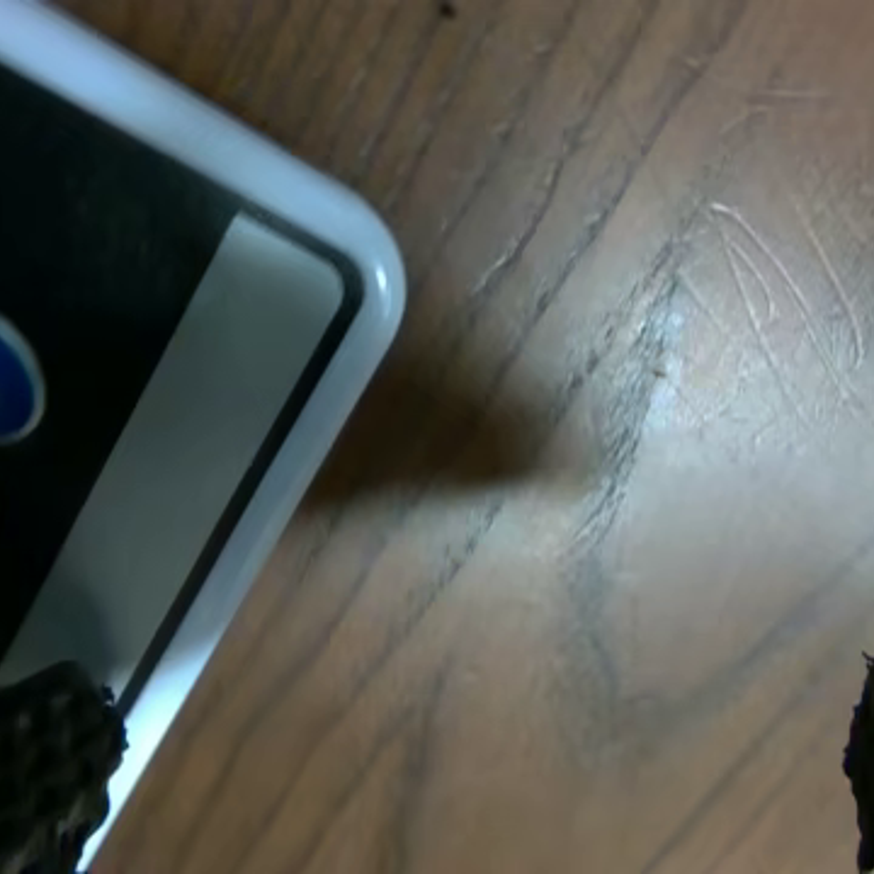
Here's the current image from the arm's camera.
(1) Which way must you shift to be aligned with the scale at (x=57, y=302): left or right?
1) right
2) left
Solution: 2) left
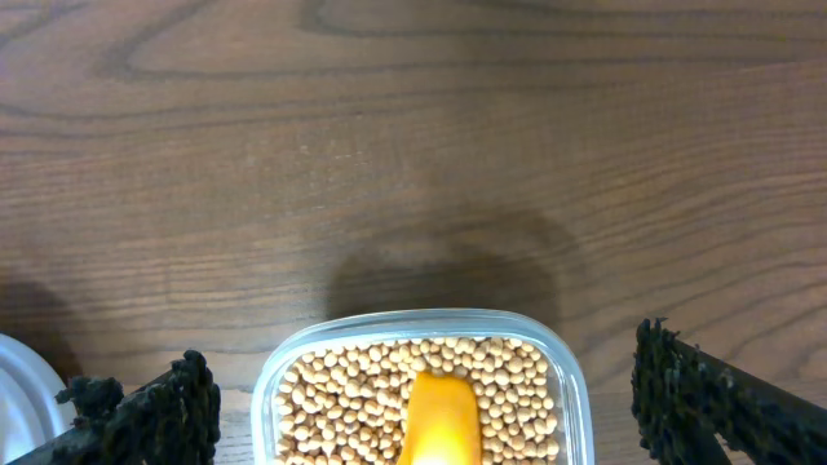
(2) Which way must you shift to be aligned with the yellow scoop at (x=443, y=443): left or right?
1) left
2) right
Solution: 2) right
